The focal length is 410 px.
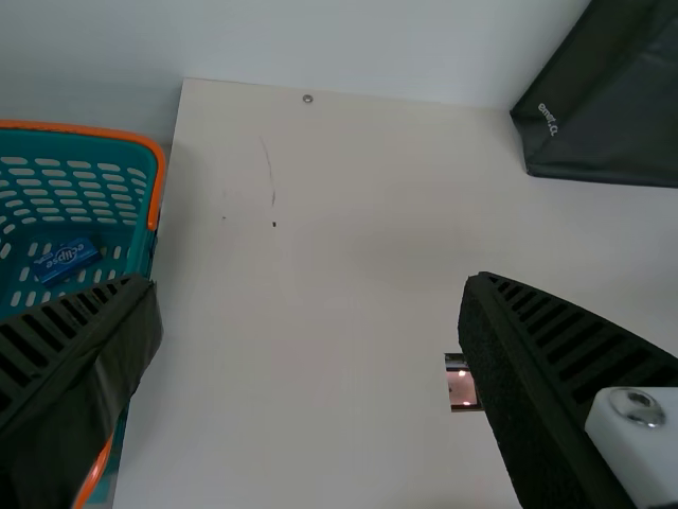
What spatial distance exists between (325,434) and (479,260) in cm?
27.2

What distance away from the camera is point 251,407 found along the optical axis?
38.8 cm

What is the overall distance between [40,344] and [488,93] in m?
0.655

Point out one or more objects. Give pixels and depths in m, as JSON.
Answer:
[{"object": "blue packet", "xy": [68, 261], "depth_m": 0.530}, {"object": "basket", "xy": [135, 239], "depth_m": 0.377}]

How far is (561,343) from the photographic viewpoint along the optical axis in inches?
3.21

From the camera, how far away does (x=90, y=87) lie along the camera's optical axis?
0.568 m

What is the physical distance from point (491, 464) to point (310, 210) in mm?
331

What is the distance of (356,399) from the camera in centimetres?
40.9

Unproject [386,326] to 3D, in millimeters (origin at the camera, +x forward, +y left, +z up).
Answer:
(449, -51, -85)

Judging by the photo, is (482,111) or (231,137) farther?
(482,111)

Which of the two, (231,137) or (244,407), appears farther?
(231,137)

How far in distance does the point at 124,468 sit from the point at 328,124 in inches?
17.73

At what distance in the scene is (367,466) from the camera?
0.383 m

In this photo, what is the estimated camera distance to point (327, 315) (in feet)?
1.452

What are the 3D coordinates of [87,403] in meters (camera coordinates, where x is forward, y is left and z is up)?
(0.077, 0.047, -0.029)

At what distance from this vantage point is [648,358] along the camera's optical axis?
7.4 centimetres

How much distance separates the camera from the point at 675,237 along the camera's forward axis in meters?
0.583

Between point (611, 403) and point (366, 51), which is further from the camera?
point (366, 51)
